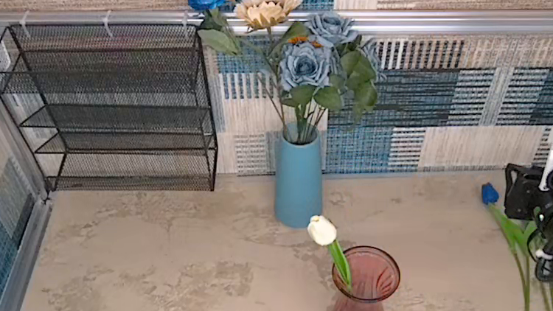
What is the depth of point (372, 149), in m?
1.244
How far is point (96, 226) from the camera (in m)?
1.156
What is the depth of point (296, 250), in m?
1.114
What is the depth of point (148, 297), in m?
1.045
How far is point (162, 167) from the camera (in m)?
1.255
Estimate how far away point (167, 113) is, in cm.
115.2
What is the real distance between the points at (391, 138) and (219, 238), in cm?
43.3
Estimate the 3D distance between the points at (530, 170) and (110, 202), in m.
0.839
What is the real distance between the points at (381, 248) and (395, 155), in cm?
47.3
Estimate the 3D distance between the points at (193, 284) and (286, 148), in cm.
31.2
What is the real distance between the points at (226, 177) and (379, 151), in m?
0.349
